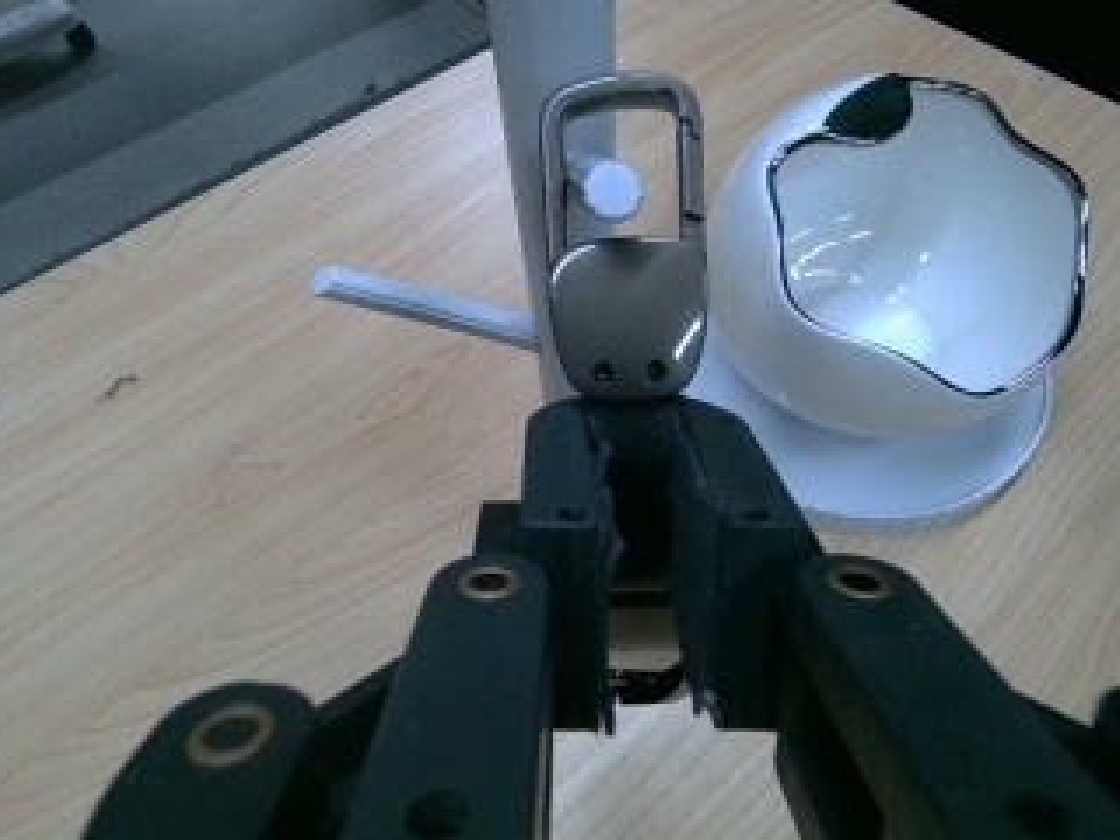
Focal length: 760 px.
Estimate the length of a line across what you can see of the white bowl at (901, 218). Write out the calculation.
True size ≈ 12.3 cm
Edges: (897, 78), (897, 435)
Size in pixels = 435 - 78 = 357 px
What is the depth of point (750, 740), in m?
0.258
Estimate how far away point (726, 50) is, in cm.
48.0
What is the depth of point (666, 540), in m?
0.110
